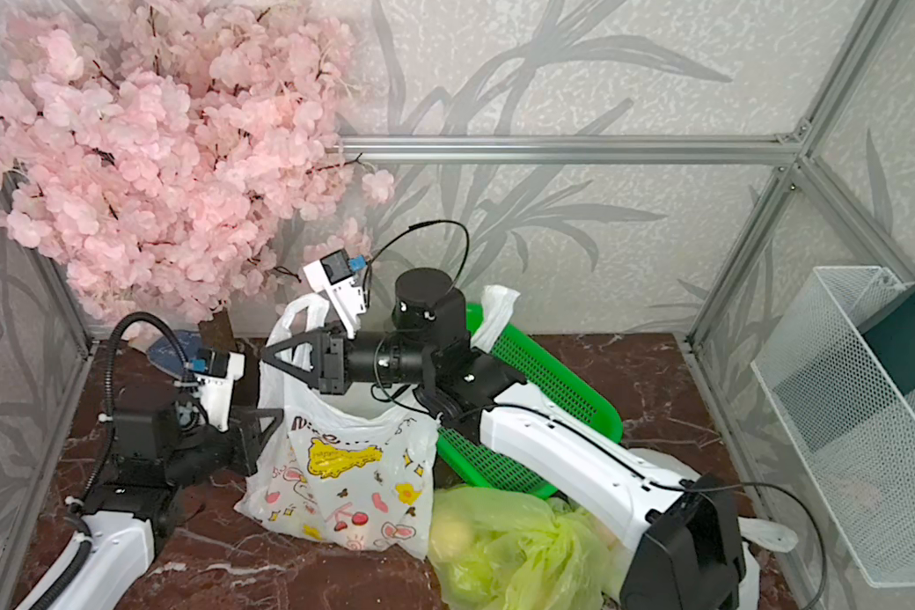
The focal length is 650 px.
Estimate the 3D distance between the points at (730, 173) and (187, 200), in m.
0.830
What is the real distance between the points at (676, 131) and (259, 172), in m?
0.647
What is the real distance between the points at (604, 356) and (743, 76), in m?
0.490
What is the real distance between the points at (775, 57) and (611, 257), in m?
0.363
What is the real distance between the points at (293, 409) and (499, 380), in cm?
25.4
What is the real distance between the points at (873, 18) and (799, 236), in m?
0.297
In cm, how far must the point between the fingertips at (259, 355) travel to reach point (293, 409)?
8.2
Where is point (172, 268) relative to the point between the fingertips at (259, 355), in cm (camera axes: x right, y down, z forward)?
-12.5, -11.6, 9.8
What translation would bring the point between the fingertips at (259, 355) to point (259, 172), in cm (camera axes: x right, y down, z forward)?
-0.3, -21.1, 2.1
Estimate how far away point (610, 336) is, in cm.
124.4
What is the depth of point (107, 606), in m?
0.540
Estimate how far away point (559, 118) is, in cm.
95.5
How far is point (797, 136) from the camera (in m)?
0.948
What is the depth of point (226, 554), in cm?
95.4
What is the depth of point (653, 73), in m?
0.907
